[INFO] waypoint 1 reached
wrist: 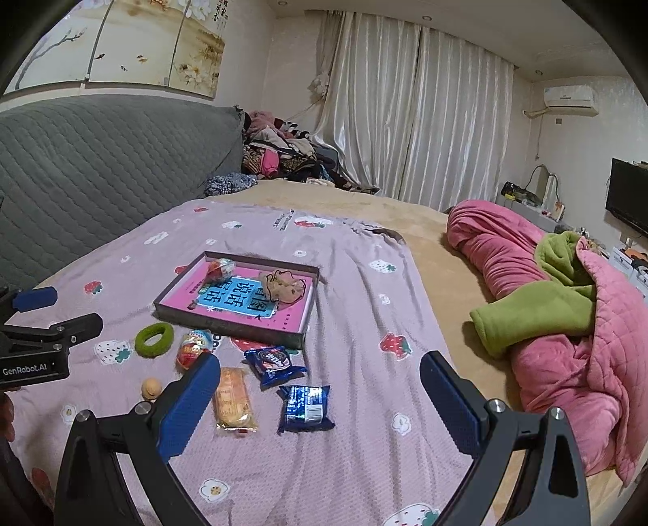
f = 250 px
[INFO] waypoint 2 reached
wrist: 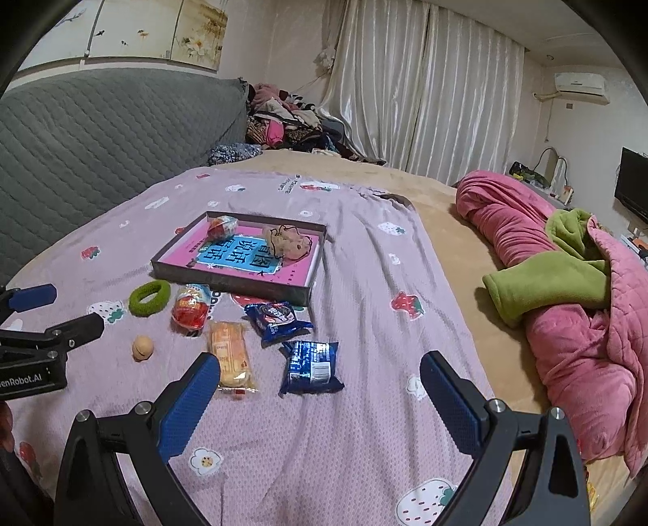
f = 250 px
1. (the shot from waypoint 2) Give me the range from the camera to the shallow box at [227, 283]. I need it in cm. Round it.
38cm.
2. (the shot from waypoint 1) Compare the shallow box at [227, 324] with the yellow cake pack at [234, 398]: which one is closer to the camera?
The yellow cake pack.
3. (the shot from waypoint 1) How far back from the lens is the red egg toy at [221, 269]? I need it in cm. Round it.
52cm.
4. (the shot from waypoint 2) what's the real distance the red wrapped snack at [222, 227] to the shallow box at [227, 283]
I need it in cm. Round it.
16cm.
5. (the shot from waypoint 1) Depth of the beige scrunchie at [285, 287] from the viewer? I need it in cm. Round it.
48cm.
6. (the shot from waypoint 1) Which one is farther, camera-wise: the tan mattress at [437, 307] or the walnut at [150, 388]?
The tan mattress.
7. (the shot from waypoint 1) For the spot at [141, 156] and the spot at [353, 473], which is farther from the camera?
The spot at [141, 156].
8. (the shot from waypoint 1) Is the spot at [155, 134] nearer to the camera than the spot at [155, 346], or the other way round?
The spot at [155, 346].
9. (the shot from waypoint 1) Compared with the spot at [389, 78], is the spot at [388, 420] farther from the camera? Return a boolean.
False
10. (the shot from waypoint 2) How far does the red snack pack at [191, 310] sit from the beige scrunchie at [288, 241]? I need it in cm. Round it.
23cm.
